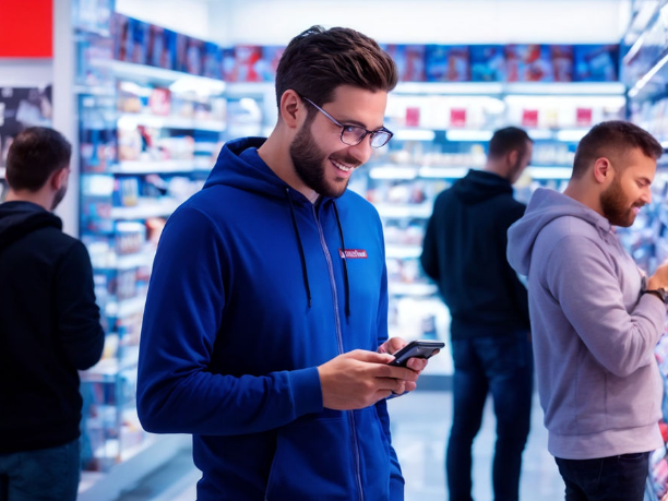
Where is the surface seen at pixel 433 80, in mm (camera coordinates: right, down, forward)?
(874, -1490, 7422)

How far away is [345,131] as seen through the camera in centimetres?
175

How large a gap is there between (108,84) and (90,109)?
0.26 metres

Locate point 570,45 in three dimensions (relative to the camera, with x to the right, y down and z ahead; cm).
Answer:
(203, -176, 726)

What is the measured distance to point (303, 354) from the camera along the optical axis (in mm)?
1743

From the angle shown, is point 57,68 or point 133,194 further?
point 133,194

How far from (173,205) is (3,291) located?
3147 mm

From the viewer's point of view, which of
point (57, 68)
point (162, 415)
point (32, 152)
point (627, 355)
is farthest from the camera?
point (57, 68)

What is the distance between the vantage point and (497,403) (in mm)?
4249

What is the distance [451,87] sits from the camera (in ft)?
24.4

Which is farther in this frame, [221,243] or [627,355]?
[627,355]

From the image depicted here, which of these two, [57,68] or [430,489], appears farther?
[430,489]

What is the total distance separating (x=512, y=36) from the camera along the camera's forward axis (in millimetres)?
7432

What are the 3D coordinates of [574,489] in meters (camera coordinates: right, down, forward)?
(0.76, 0.75, 2.66)

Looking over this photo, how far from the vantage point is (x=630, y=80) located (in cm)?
639

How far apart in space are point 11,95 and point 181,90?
97.0 inches

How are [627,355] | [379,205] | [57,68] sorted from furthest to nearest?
1. [379,205]
2. [57,68]
3. [627,355]

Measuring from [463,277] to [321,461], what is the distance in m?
2.71

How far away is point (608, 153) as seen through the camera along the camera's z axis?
2689 mm

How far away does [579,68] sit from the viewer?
23.9 ft

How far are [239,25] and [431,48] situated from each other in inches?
68.9

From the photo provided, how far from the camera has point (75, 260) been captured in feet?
9.47

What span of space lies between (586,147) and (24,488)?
2.15 m
